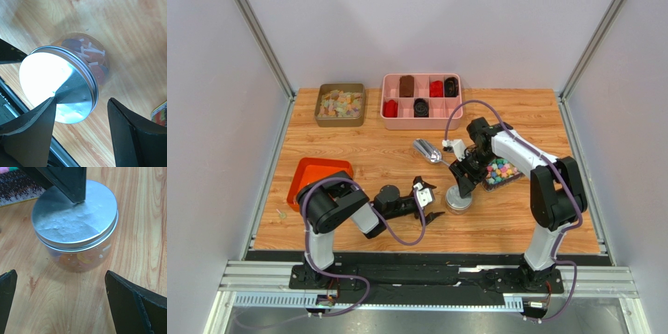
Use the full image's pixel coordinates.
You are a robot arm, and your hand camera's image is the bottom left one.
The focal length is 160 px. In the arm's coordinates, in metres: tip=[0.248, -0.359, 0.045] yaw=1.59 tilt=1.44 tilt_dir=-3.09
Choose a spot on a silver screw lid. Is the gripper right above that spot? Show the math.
Silver screw lid: at (75, 214)
Where the gripper would land: (67, 288)
Gap right in the picture ≈ 0.020 m
Gap up in the picture ≈ 0.046 m
Picture right, in the arm's axes = (cos(yaw), sin(yaw)) = (cos(1.59), sin(1.59)) = (-0.019, 1.000)
Picture up, in the arm's axes = (-sin(yaw), cos(yaw)) = (-1.000, -0.019)
Move = gap right × picture right + gap up × picture up = 0.020 × (-0.019, 1.000) + 0.046 × (-1.000, -0.019) = (-0.046, 0.019) m
New position = tip + move = (0.248, -0.359) + (-0.046, 0.019) = (0.202, -0.340) m
Length of the move = √((-0.046)² + 0.019²) = 0.050 m
Lined up (within 0.02 m)? 0.050 ≥ 0.02, so no
